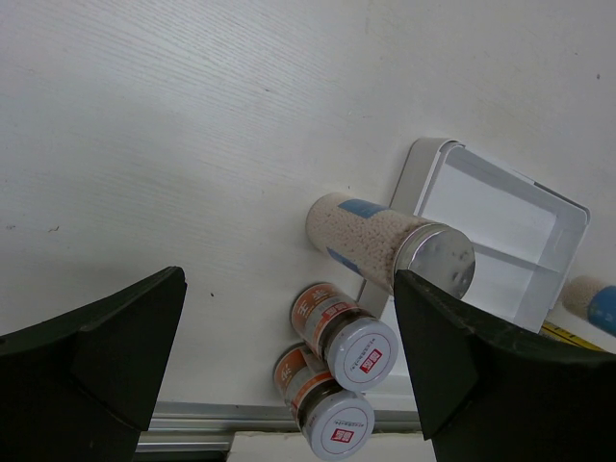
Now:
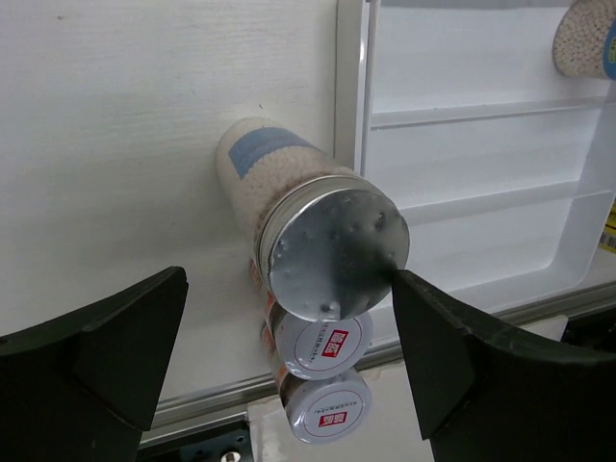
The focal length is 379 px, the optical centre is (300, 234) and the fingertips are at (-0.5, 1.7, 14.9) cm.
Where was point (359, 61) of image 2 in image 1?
[424, 183]
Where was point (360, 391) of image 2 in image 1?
[369, 415]
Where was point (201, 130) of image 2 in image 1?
[306, 191]
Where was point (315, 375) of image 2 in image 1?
[348, 385]
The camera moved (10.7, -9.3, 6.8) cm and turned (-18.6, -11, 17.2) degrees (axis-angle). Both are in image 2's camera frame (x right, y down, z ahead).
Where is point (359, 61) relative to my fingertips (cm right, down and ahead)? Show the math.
In image 1: (424, 183)
Lens distortion: small
Without the rotation = (424, 183) rotated by (18.6, 11, -17.2) degrees = (486, -20)
Parallax in x = 486 - 359 = 127 px
Pixels from centre = 486 - 300 = 186 px
Depth = (focal length · move right - pixels from centre · move ahead) / parallax = (379 · 10.7 - 186 · 6.8) / 127 = (4055.3 - 1264.8) / 127 = 2790.5 / 127 = 22.0 cm
Right of the camera ≈ 3.4 cm
Down from the camera ≈ -10.2 cm
From the fingertips = (right, down, depth) - fingertips = (3.4, -10.2, 22.0) - (-0.5, 1.7, 14.9) = (3.9, -11.9, 7.1) cm
Between the fingers? no
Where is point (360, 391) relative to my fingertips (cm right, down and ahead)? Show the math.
In image 1: (369, 415)
Lens distortion: small
Without the rotation = (369, 415) rotated by (18.6, 11, -17.2) degrees = (470, 250)
Parallax in y = 250 - 391 = -141 px
Pixels from centre = 250 - 234 = 16 px
Depth = (focal length · move down - pixels from centre · move ahead) / parallax = (379 · (-9.3) - 16 · 6.8) / (-141) = (-3524.7 - 108.8) / (-141) = -3633.5 / (-141) = 25.8 cm
Right of the camera = (x - centre x) · depth / focal length = (360 - 300) · 25.8 / 379 = 4.1 cm
Down from the camera = (y - centre y) · depth / focal length = (391 - 234) · 25.8 / 379 = 10.7 cm
From the fingertips = (right, down, depth) - fingertips = (4.1, 10.7, 25.8) - (-0.5, 1.7, 14.9) = (4.6, 9.0, 10.9) cm
Between the fingers? no
